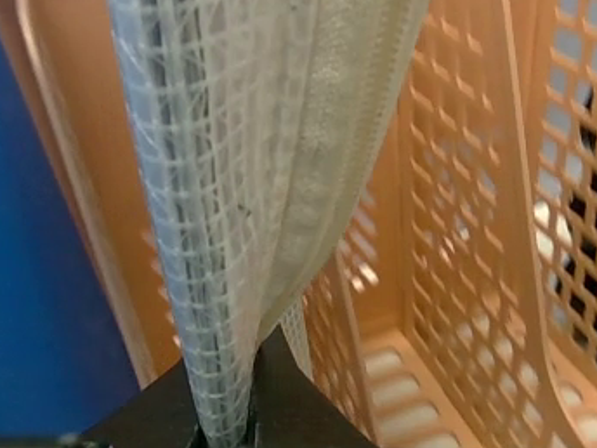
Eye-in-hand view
(1) Farther one, the spot at (61, 169) or the pouch seen at (243, 84)?
1: the spot at (61, 169)
2: the pouch seen at (243, 84)
Solution: 1
(2) Less than 18cm from the camera: is that where the spot at (221, 82) is?
1: Yes
2: No
Solution: 1
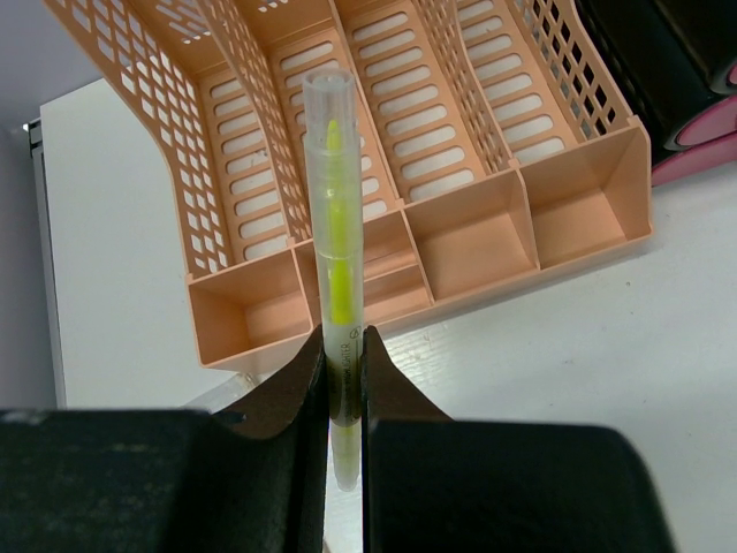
(3) Farther one, the spot at (662, 142) or the peach file rack seen at (461, 247)?
1: the spot at (662, 142)
2: the peach file rack seen at (461, 247)
Solution: 2
(4) Less than 30cm from the camera: is that where the spot at (438, 99) is?
1: Yes
2: No
Solution: 2
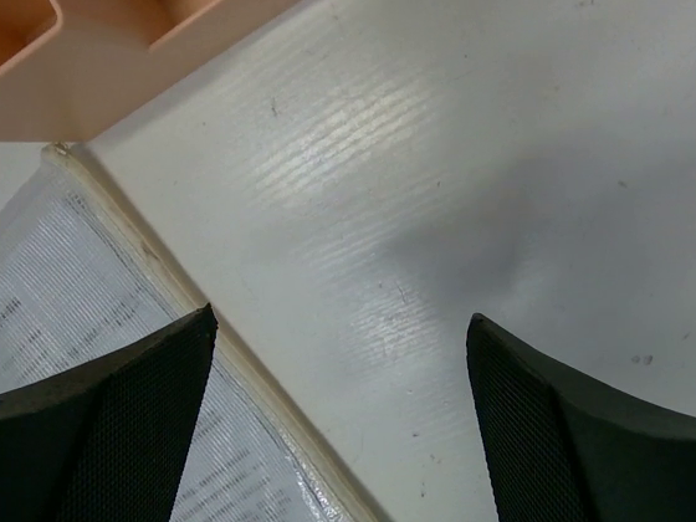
(5) Farther one, the spot at (118, 47) or the spot at (434, 359)?
1: the spot at (118, 47)
2: the spot at (434, 359)
Solution: 2
(6) Less than 3cm from the camera: is that where the spot at (59, 439) is?
1: Yes
2: No
Solution: 2
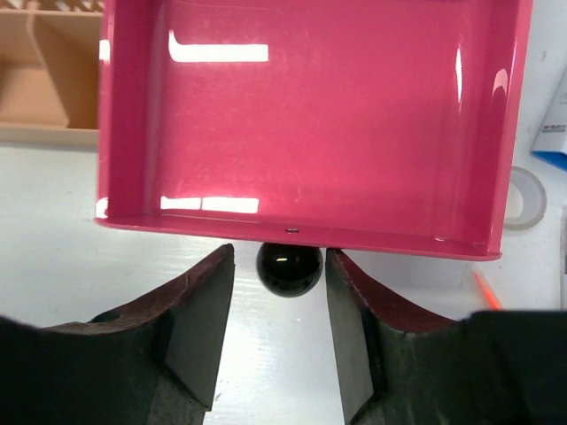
(7) Farther one, the spot at (423, 298) or the spot at (229, 120)?
1: the spot at (423, 298)
2: the spot at (229, 120)
Solution: 1
(8) Less than 7cm from the camera: is that where the pulled-out pink drawer seen at (310, 124) is?
1: No
2: Yes
Solution: 1
